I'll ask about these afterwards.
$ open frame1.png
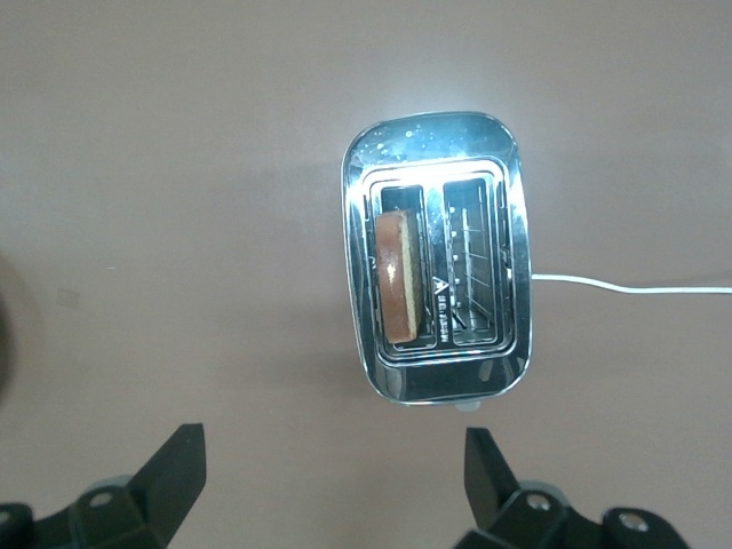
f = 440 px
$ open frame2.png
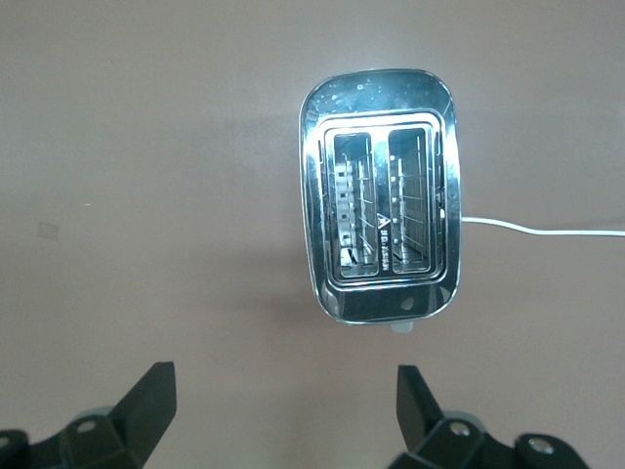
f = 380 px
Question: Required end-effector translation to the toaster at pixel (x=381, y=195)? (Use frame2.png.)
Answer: right 7.8 cm, up 7.5 cm and forward 21.5 cm

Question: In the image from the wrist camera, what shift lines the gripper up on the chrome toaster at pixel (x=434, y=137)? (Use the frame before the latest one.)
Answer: right 6.6 cm and up 14.9 cm

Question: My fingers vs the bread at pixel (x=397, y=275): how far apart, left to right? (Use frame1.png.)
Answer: right 3.3 cm

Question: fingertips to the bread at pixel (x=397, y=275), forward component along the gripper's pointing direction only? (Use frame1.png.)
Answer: 16.9 cm

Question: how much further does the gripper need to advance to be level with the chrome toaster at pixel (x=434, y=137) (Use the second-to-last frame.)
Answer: 21.7 cm

